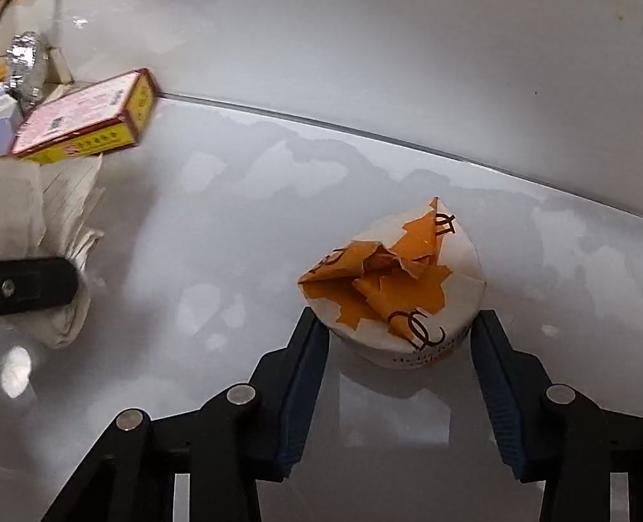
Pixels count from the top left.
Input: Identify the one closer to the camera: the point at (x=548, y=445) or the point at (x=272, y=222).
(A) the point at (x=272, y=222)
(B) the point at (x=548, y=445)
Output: (B)
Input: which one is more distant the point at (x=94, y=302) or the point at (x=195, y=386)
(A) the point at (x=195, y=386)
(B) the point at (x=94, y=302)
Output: (B)
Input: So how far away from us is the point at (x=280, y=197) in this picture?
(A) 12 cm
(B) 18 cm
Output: (B)
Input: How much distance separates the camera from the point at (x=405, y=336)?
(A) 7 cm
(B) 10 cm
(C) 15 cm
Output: (B)
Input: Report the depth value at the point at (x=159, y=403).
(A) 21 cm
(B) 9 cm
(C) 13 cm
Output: (C)
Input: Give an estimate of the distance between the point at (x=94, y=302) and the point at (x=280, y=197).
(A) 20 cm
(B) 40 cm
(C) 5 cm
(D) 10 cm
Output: (D)
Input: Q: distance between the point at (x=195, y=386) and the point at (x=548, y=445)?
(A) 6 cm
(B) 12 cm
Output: (B)
